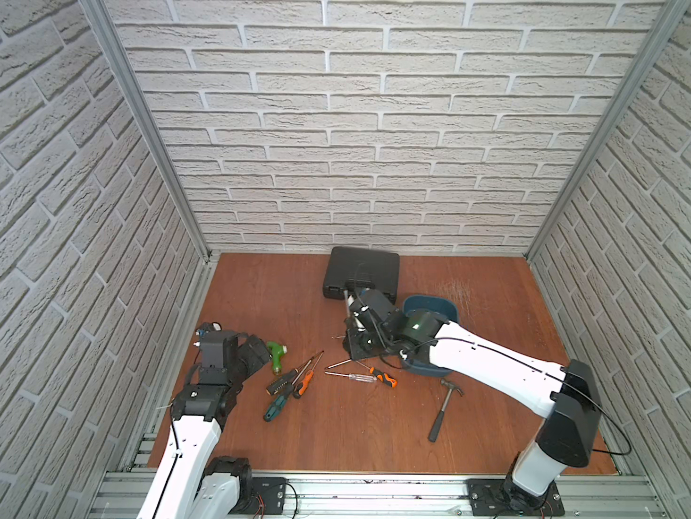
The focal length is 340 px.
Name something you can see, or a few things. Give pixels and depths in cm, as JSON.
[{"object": "clear handle screwdriver", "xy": [370, 379], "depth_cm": 92.3}, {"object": "claw hammer black handle", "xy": [434, 433], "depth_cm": 84.4}, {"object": "black plastic tool case", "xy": [344, 264], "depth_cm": 116.4}]
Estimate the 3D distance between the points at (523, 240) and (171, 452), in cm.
121.9
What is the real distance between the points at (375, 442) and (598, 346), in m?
0.66
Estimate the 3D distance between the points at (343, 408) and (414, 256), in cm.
59.9
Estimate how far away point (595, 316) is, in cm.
94.6
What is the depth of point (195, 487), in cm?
47.8
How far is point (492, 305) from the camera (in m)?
1.09
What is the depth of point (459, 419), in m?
0.87
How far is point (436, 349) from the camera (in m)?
0.53
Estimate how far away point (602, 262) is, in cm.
92.1
